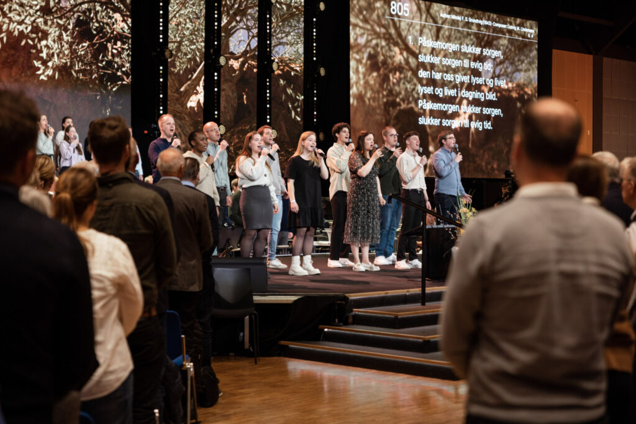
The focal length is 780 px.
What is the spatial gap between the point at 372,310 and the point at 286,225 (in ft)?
9.73

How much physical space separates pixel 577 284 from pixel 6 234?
3.57ft

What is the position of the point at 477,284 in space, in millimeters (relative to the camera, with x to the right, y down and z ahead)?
(311, 142, 1523)

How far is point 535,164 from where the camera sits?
61.2 inches

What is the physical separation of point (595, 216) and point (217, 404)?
12.0 ft

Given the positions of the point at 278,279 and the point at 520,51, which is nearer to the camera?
the point at 278,279

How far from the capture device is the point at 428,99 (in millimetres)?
11305

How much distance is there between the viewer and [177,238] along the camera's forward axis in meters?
4.12

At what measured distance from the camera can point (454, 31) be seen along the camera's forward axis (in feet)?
38.0

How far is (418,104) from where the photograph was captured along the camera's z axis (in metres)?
11.2

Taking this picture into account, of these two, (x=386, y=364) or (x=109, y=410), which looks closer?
(x=109, y=410)

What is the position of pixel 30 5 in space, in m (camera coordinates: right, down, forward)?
(-3.08, -2.21, 8.35)

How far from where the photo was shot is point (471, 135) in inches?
469

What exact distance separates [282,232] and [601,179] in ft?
24.9

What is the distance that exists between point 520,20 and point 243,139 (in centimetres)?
546

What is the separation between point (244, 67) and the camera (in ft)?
32.7

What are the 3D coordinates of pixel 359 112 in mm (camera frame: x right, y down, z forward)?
(567, -1345, 10547)

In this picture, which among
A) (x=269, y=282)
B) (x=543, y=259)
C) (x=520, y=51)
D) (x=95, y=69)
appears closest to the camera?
(x=543, y=259)

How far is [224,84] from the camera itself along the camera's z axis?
387 inches

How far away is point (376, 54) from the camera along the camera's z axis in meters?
10.7

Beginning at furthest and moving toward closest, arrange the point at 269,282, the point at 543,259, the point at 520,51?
the point at 520,51
the point at 269,282
the point at 543,259

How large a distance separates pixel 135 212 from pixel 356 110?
796 cm

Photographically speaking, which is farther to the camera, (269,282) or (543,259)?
(269,282)
